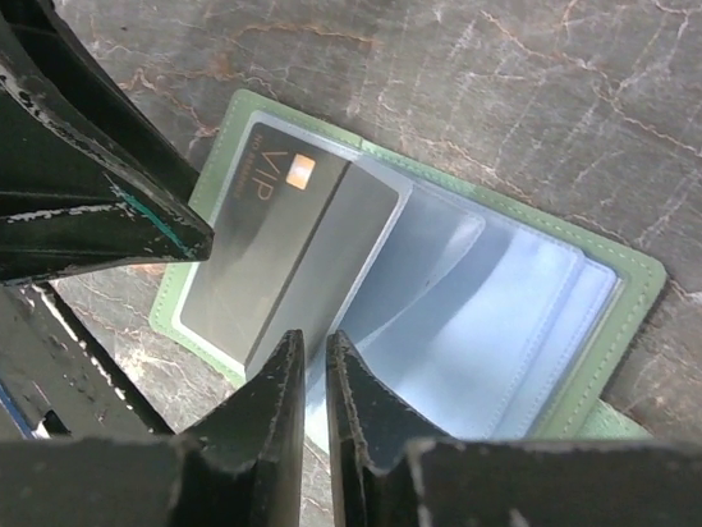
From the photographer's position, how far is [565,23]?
0.170m

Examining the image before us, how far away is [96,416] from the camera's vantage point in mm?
249

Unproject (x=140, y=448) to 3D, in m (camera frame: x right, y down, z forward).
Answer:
(-0.014, 0.012, 0.035)

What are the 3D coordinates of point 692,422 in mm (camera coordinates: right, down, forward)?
(92, 43, 153)

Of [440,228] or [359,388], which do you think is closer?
[359,388]

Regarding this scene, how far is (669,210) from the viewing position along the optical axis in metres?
0.157

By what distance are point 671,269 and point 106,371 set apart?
226 millimetres

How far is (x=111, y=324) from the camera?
246mm

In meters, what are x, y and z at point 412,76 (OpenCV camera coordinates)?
(0.020, -0.063, 0.190)

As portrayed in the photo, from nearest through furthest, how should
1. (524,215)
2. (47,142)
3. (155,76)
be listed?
(47,142), (524,215), (155,76)

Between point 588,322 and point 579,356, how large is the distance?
0.034 ft

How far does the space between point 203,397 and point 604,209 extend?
0.162m

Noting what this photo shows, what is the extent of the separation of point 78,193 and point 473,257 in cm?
12.2

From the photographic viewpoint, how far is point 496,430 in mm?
171

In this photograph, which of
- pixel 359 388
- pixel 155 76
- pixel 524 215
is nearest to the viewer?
pixel 359 388

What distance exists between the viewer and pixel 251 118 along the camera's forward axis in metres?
0.209

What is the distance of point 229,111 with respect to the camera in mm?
218

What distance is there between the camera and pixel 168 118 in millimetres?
236

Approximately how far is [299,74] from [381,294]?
0.293ft

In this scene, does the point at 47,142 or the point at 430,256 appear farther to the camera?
the point at 430,256

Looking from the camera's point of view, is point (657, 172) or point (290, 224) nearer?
point (657, 172)

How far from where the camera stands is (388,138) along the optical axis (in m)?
0.193

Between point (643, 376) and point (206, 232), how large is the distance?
0.466 ft
